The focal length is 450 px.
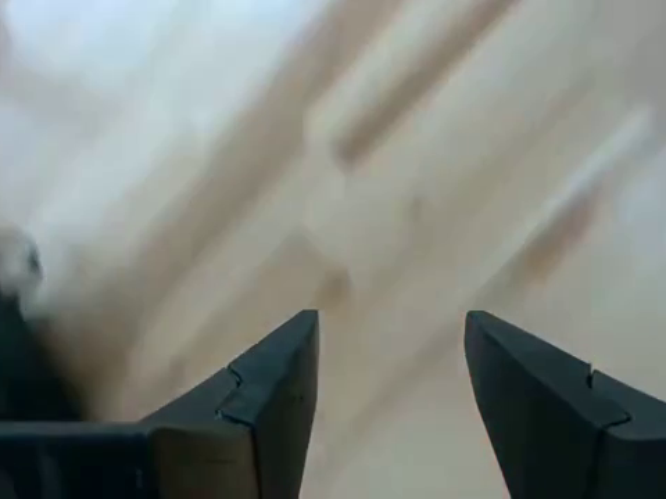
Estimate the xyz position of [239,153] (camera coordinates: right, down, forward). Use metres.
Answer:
(-0.052, -0.054, 0.255)

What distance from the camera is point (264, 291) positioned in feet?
0.790

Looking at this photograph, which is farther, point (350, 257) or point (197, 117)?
point (197, 117)

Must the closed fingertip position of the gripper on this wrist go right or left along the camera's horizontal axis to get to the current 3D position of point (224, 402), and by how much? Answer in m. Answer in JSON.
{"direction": "left", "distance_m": 0.029}

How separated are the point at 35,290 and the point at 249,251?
0.477 ft

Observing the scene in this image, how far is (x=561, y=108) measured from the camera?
210 mm

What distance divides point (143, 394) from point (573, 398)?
0.245 meters

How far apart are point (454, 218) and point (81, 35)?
268 millimetres

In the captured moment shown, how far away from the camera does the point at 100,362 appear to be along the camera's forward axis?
26.4cm

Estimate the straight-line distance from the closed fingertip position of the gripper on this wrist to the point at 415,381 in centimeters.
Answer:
11.7

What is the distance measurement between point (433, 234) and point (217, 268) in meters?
0.118

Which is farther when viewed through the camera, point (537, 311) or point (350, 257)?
point (350, 257)

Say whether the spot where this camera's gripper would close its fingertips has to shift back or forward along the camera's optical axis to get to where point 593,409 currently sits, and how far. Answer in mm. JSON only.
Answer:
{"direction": "back", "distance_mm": 51}

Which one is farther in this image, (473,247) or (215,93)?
(215,93)

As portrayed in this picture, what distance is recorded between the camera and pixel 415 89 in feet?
0.757

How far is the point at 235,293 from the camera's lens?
24.5 centimetres

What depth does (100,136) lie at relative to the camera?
0.928 feet

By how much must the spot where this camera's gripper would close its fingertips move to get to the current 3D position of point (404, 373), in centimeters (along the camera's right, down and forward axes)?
(2.1, 4.0, 10.7)

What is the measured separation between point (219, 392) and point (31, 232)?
0.937ft

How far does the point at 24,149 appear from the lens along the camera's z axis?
299mm

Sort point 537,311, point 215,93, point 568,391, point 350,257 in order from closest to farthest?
point 568,391
point 537,311
point 350,257
point 215,93

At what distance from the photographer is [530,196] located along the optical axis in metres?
0.209

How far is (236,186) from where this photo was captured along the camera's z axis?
0.253 metres

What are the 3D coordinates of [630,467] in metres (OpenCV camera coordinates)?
(0.034, 0.025, 0.049)

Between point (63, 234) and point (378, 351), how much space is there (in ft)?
0.679

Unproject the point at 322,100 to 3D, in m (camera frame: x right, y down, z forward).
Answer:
(-0.005, -0.081, 0.245)

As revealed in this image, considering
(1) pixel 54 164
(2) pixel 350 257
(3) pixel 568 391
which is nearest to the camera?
(3) pixel 568 391
